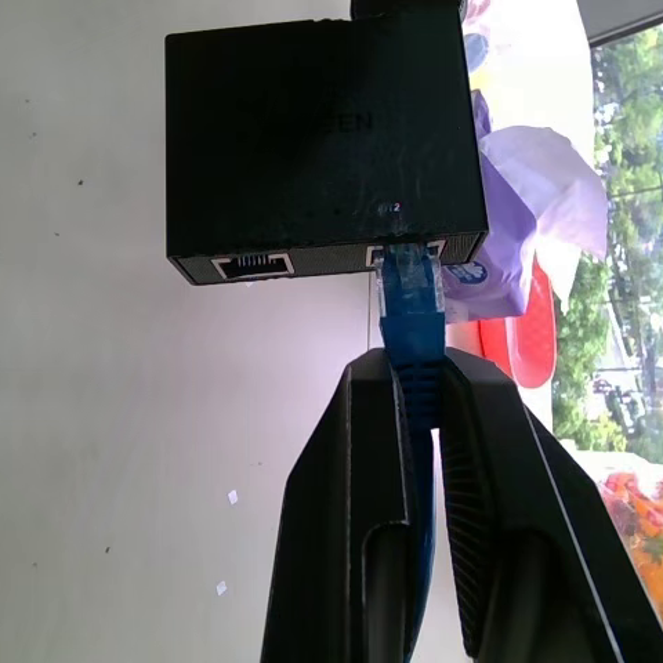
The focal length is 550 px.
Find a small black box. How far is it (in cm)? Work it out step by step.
Pixel: (322, 148)
Edge pixels: (168, 159), (473, 133)
Span in the image = sqrt((473 - 168)**2 + (159 - 133)**2) = 306 px
True span ~ 5.2 cm
Distance = focal length * true span / span in the image = 550 * 5.2 / 306 = 9.3 cm
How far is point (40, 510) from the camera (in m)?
0.15
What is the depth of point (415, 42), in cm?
9.4
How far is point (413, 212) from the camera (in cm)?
9.0
